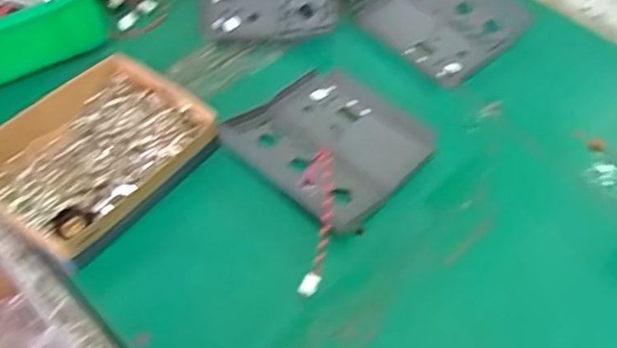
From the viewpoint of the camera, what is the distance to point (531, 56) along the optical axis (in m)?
0.69

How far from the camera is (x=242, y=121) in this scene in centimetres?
62.0

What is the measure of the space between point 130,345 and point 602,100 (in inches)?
20.45

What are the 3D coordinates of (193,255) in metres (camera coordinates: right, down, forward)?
(-0.095, 0.066, 0.564)

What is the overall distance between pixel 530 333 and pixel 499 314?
2.7cm

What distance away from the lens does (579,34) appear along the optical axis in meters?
0.73

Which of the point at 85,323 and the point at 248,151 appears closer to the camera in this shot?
the point at 85,323

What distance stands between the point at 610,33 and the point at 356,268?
18.05 inches

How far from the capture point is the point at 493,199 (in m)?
0.59

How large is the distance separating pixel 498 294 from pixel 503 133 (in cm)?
17.6

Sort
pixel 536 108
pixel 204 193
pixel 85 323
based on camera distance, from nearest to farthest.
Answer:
pixel 85 323
pixel 204 193
pixel 536 108

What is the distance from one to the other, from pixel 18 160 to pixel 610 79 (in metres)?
0.61

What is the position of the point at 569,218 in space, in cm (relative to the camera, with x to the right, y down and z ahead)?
(24.3, 4.1, 58.7)

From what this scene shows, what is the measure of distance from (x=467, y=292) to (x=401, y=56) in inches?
11.20

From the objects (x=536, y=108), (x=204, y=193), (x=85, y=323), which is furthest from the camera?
(x=536, y=108)

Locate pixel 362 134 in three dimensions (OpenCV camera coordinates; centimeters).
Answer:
(5.4, -4.0, 62.9)

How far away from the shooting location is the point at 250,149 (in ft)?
2.00

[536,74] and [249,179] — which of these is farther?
[536,74]

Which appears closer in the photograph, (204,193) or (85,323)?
(85,323)

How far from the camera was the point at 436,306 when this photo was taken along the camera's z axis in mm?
528

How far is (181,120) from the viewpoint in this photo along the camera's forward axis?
0.60 meters

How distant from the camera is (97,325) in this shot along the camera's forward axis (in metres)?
0.52

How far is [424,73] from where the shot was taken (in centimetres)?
69.2
